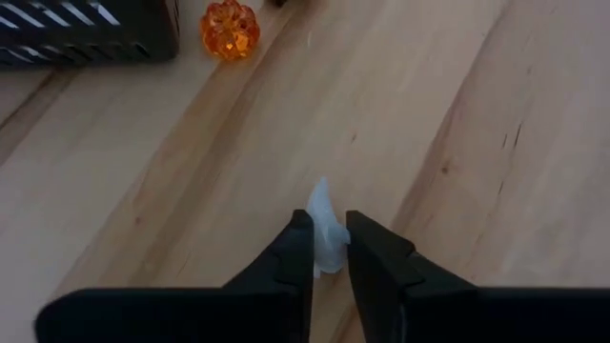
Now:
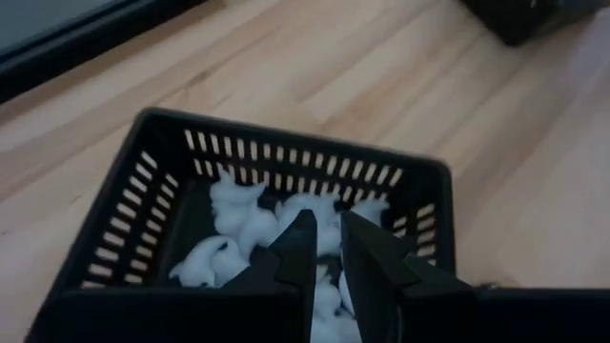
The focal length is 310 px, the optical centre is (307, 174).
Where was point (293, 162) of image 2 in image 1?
out of view
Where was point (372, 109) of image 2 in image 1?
out of view
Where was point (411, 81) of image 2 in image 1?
out of view
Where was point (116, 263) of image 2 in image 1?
out of view
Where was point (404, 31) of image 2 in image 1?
out of view
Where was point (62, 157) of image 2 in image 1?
out of view
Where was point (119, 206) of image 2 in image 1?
out of view
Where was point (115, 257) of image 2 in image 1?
out of view
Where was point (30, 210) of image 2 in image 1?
out of view
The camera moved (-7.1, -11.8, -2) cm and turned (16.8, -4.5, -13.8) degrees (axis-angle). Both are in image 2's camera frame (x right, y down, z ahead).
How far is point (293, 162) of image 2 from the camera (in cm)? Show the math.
Same point in image 1: out of view, so can't triangulate
Depth ≈ 16.5 cm
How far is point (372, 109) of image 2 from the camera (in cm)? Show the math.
Same point in image 1: out of view, so can't triangulate
Depth ≈ 22.8 cm
